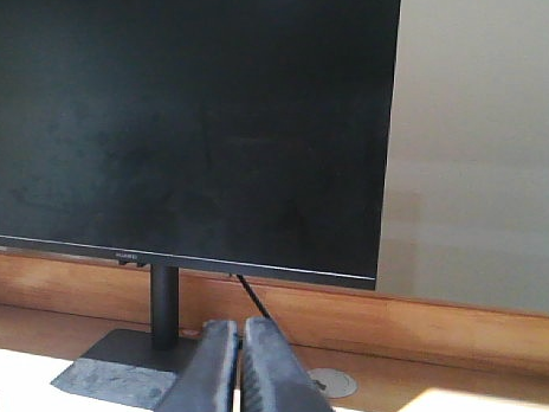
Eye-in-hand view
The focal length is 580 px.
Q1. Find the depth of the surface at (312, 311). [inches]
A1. 30.2 inches

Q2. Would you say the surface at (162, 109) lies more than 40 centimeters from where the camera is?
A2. yes

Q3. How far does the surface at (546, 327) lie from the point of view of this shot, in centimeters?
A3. 72.3 centimeters

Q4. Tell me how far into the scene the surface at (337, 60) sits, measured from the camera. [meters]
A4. 0.550 meters

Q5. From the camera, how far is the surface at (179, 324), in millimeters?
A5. 796 millimeters

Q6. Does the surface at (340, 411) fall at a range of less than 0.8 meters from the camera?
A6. yes

